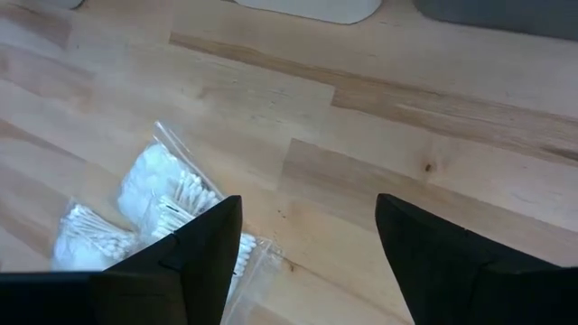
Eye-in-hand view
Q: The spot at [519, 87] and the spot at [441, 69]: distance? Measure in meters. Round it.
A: approx 0.04 meters
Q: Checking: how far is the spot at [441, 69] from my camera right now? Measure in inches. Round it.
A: It's roughly 7 inches from the lens.
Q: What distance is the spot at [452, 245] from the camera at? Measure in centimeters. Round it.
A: Close to 7 centimeters.
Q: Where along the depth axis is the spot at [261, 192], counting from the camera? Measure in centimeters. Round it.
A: That's 23 centimeters.
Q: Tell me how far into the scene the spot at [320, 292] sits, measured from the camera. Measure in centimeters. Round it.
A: Somewhere near 22 centimeters.
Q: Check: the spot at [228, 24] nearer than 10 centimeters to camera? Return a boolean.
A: false
